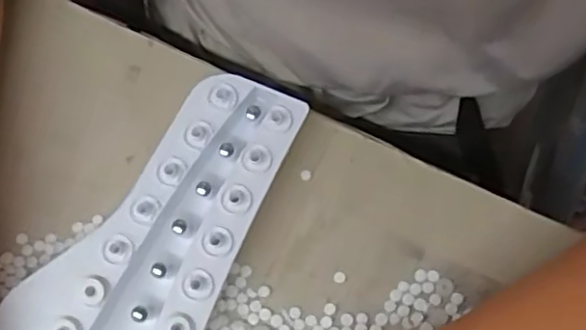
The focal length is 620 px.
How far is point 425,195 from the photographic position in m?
0.403

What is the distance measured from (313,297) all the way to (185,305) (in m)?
0.082

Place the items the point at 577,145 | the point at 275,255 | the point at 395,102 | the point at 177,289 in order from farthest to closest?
1. the point at 577,145
2. the point at 395,102
3. the point at 275,255
4. the point at 177,289

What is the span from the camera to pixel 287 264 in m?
0.385

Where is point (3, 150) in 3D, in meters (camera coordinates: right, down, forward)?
(-0.191, -0.010, 0.402)

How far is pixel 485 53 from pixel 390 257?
13.9 centimetres

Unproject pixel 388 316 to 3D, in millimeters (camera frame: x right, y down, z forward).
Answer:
(59, 93, 378)

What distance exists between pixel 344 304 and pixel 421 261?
0.183 ft

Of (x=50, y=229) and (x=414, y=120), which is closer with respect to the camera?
(x=50, y=229)

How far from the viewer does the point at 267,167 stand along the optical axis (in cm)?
37.1

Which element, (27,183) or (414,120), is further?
(414,120)

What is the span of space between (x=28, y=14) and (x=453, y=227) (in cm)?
32.0

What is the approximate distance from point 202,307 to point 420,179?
6.41 inches

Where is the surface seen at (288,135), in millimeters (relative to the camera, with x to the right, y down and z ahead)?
(-3, -17, 377)

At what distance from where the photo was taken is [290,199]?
0.400m

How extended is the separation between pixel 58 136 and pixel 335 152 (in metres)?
0.185

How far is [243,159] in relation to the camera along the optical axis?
374 millimetres

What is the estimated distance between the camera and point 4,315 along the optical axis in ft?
1.125

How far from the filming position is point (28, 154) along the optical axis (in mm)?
404

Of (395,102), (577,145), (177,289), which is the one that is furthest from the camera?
(577,145)

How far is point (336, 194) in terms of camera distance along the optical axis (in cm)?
40.4

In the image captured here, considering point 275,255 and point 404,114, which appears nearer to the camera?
point 275,255

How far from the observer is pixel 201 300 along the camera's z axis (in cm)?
34.8
